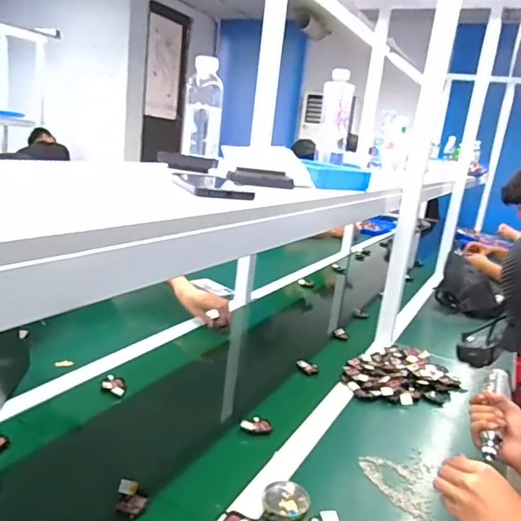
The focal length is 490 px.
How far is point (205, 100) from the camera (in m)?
0.92
